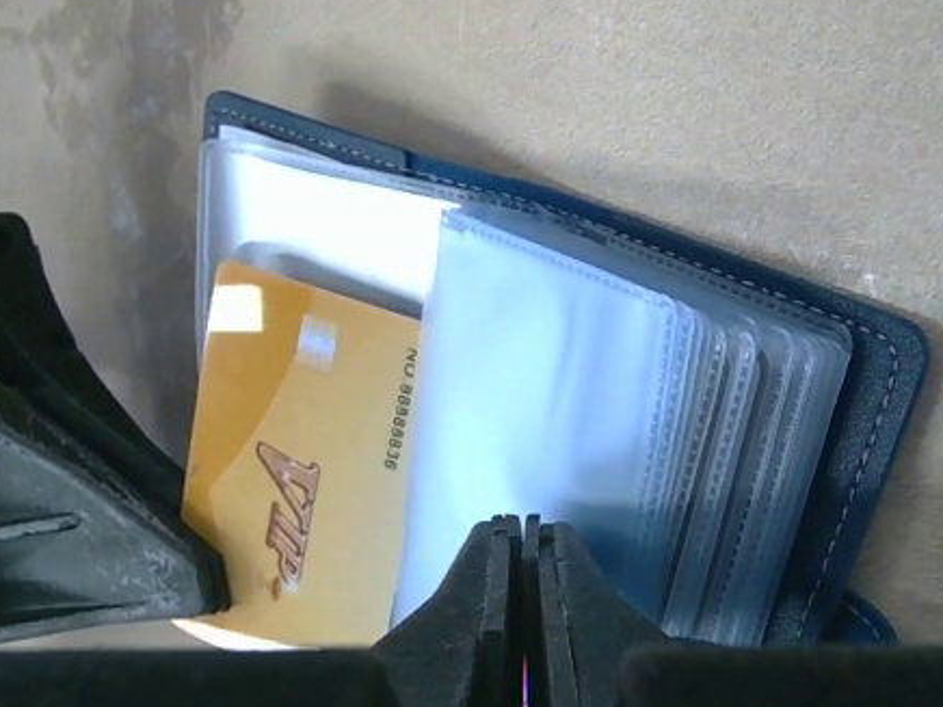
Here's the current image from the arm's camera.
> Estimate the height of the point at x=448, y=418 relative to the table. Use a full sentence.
Relative to the table, the height of the point at x=448, y=418 is 22 millimetres.
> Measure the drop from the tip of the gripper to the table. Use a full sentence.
The tool tip's height over the table is 30 millimetres.
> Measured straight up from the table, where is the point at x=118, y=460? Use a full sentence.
The point at x=118, y=460 is 42 millimetres above the table.
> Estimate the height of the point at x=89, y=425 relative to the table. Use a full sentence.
Measured up from the table, the point at x=89, y=425 is at 43 millimetres.
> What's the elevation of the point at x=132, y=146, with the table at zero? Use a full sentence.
Measured up from the table, the point at x=132, y=146 is at 0 millimetres.
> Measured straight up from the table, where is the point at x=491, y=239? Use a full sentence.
The point at x=491, y=239 is 23 millimetres above the table.
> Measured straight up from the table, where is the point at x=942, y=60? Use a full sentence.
The point at x=942, y=60 is 0 millimetres above the table.
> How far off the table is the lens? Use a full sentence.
The camera is 133 millimetres above the table.
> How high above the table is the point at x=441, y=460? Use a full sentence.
The point at x=441, y=460 is 22 millimetres above the table.
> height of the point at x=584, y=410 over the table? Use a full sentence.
Relative to the table, the height of the point at x=584, y=410 is 23 millimetres.
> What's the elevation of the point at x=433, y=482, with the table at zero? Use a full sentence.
The point at x=433, y=482 is 22 millimetres above the table.
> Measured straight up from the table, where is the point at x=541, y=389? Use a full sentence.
The point at x=541, y=389 is 23 millimetres above the table.
